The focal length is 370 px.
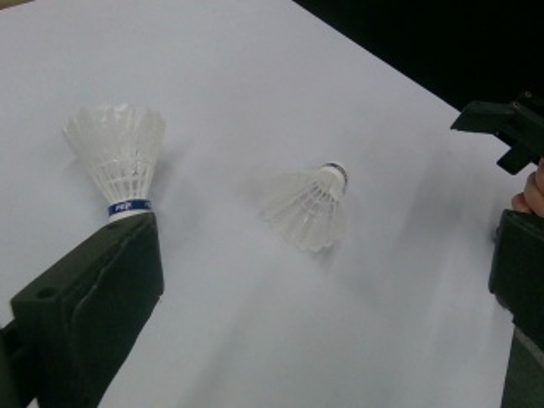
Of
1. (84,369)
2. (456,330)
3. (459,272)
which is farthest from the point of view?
(459,272)

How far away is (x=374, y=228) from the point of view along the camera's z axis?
1.005ft

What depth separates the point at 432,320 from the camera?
27.6 cm

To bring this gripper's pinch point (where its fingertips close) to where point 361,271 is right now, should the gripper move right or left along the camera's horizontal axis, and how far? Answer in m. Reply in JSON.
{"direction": "right", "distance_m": 0.054}

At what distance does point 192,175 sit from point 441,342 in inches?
8.83

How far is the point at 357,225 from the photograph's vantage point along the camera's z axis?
11.93 inches

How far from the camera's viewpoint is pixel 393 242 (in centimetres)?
30.4

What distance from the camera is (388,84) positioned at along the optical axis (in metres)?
0.424

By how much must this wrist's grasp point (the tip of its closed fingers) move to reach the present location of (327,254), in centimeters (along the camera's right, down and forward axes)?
(2.7, 3.1, 16.8)

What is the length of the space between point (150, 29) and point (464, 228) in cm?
35.3

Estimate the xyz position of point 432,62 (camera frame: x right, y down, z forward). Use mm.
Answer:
(255, -225, 571)

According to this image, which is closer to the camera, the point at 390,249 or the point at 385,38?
the point at 390,249

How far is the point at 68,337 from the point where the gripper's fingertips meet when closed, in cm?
7.2

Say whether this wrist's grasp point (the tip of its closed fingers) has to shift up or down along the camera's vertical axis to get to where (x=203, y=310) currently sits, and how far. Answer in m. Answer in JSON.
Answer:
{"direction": "down", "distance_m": 0.059}

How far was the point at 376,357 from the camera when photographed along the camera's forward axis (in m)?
0.248

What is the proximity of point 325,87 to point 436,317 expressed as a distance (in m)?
0.247

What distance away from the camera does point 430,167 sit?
1.205 feet

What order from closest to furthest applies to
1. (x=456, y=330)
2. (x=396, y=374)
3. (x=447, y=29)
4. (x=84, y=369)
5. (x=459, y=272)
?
(x=84, y=369), (x=396, y=374), (x=456, y=330), (x=459, y=272), (x=447, y=29)

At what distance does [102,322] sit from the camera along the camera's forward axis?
0.071m

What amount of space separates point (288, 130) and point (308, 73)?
3.58 inches

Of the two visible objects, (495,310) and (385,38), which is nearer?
(495,310)

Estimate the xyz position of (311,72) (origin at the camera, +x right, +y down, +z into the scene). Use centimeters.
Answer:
(4.3, -14.2, 39.5)

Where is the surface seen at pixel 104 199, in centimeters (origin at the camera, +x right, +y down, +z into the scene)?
(-11.3, -0.3, 25.4)

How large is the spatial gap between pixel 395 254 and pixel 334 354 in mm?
101

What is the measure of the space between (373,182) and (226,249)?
0.153 meters

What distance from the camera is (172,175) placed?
27.9 cm
